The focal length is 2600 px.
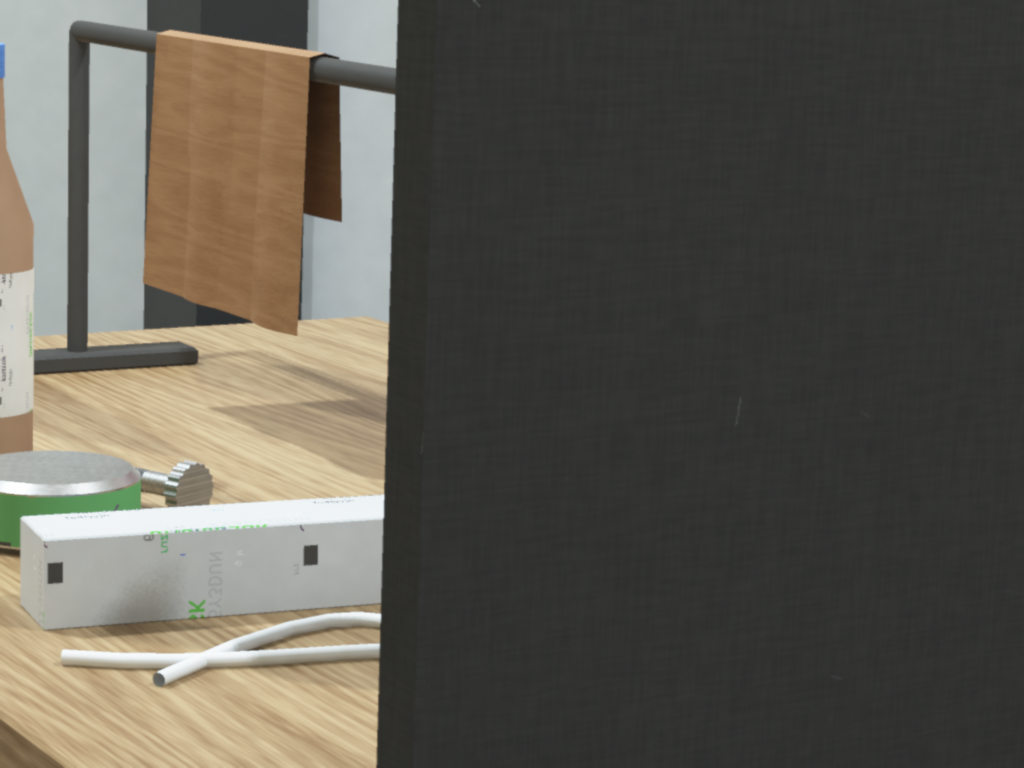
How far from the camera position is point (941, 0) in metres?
0.757

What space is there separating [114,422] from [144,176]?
10.022 ft

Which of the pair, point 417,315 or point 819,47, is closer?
point 417,315

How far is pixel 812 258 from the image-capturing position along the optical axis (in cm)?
74.8

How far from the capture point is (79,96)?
1679 mm

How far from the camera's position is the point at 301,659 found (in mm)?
1073

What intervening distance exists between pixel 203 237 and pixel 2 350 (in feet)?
0.605

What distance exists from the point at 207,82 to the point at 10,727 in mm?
585

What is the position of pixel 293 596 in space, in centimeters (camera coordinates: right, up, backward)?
(-9.7, -9.4, -115.2)

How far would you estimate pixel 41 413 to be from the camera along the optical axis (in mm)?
1567

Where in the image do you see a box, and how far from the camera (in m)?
[201,561], 1.131 m

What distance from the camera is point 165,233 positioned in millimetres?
1544

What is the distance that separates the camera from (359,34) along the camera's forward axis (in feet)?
14.853

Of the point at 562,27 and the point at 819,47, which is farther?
the point at 819,47

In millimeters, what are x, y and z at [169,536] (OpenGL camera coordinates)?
(-148, -66, -1123)

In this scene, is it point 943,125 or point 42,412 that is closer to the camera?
point 943,125

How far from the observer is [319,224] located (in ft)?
15.039

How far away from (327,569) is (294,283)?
0.926 feet
